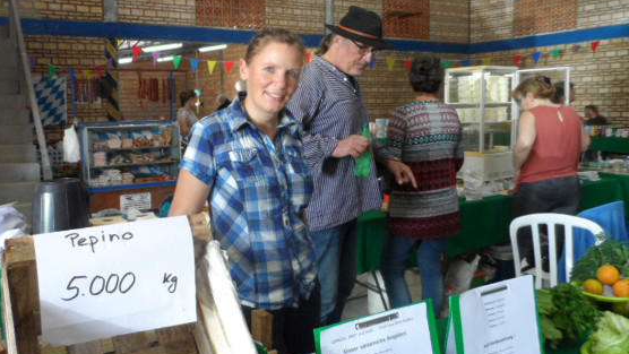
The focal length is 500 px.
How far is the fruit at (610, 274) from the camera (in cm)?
179.0
